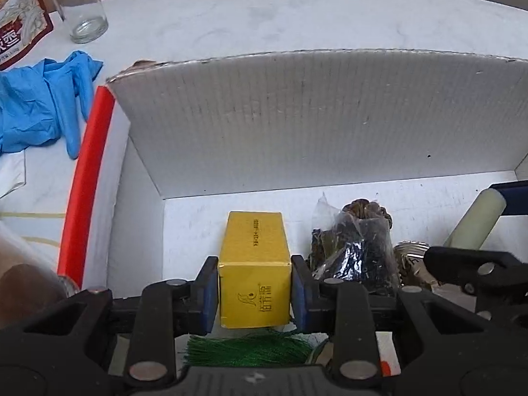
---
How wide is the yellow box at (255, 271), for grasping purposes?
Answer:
1.1 inches.
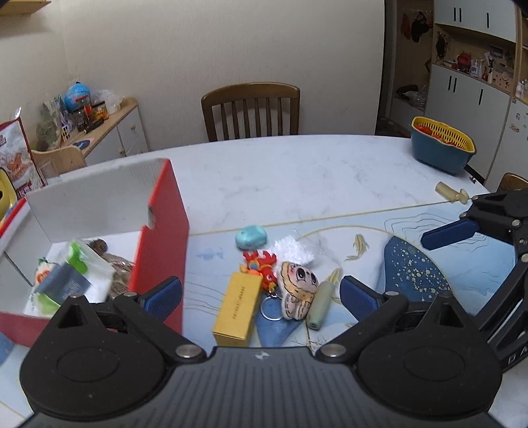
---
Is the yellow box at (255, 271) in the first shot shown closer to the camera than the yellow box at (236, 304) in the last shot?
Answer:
Yes.
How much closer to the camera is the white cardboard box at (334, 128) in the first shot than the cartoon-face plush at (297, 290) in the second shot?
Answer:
1.2 inches.
